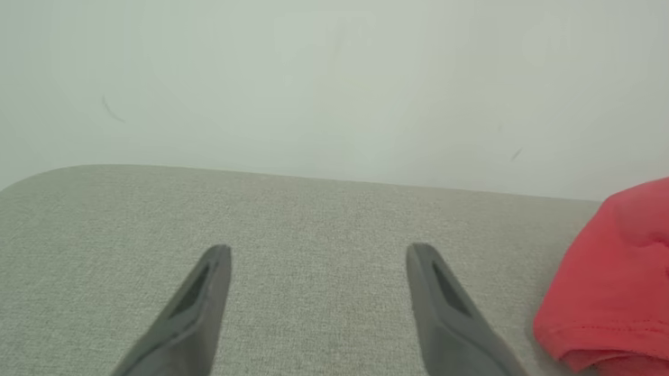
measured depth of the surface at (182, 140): 0.63 m
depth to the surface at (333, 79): 0.60 m
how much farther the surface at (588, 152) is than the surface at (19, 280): 0.37 m
